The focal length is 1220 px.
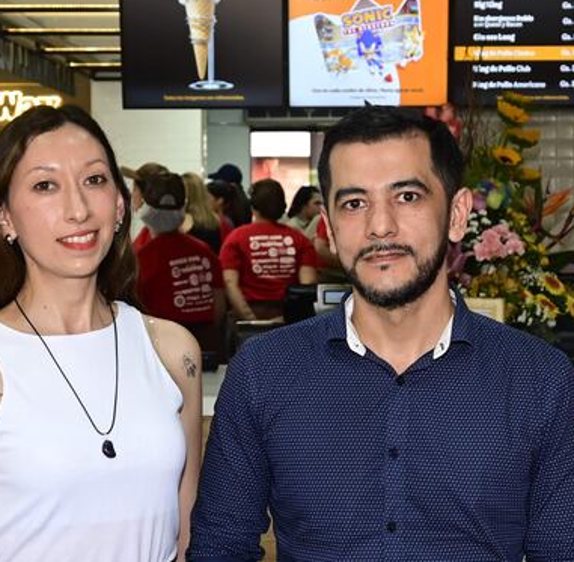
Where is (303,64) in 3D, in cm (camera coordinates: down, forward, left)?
(-88, 508, -7)

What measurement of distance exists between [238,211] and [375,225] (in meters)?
5.49

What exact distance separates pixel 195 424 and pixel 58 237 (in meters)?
0.37

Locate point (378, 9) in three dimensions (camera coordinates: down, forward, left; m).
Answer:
(-1.09, 5.00, -0.37)

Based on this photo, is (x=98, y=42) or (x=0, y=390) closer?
(x=0, y=390)

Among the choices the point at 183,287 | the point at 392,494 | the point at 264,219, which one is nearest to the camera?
the point at 392,494

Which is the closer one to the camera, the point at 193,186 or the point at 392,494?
the point at 392,494

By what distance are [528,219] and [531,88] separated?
6.61ft

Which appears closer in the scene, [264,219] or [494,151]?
[494,151]

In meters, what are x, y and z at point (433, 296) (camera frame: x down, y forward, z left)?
(0.02, 1.59, -0.19)

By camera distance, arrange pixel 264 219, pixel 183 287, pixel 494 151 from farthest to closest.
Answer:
pixel 264 219
pixel 183 287
pixel 494 151

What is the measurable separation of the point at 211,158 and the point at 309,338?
10.6 metres

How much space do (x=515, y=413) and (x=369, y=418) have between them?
187 mm

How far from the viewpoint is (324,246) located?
4.54 metres

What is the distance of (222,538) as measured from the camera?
63.8 inches

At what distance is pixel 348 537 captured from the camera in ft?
5.02

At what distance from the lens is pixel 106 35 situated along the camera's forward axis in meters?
9.09

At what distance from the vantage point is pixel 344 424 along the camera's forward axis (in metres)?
1.56

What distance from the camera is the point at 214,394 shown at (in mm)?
3425

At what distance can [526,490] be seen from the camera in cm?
155

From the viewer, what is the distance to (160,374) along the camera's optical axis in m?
1.80

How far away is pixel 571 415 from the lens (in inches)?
60.8

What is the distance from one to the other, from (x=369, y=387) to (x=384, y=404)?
30 millimetres
